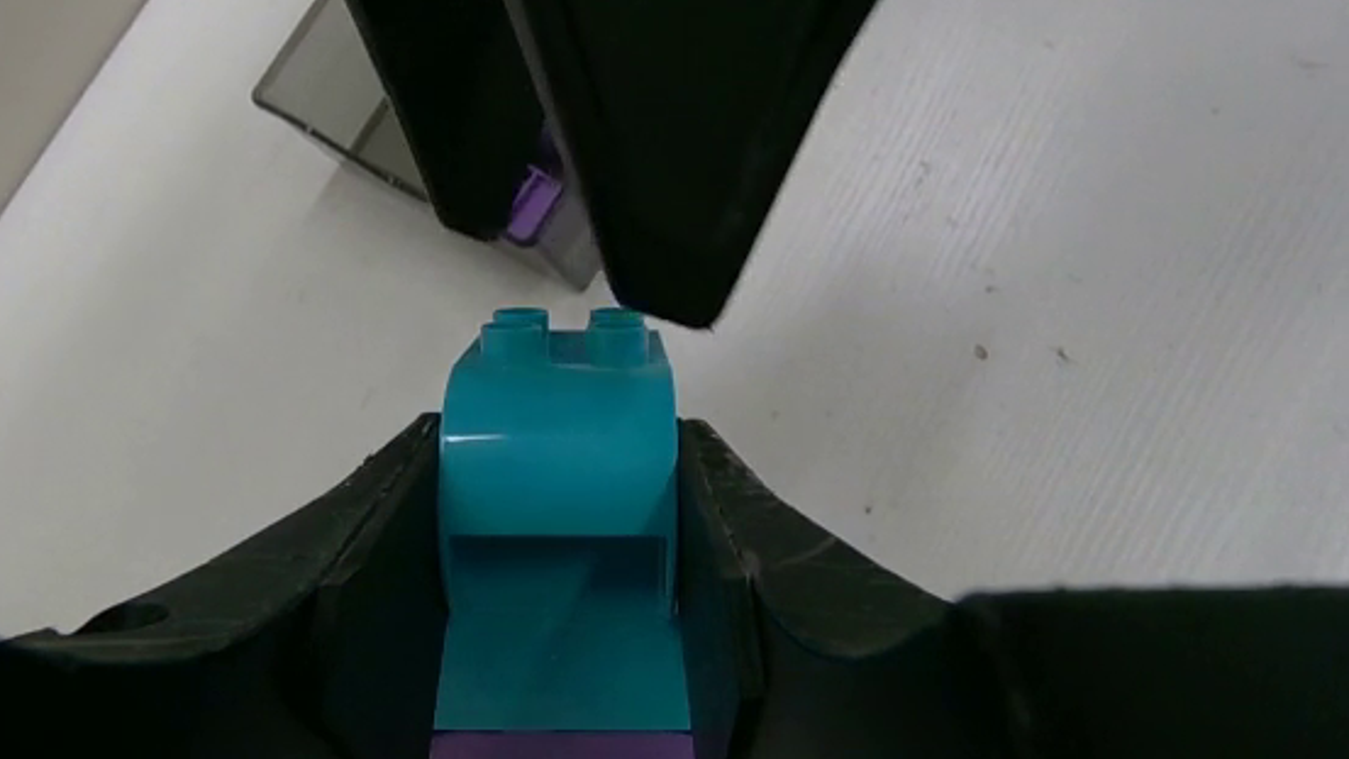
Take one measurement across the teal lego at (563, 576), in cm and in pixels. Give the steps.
Physical span ≈ 5.9 cm
Edge pixels: (563, 333), (563, 728)
Span in the image = 728 - 333 = 395 px
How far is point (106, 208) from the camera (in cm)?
50.6
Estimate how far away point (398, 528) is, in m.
0.11
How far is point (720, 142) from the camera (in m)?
0.10
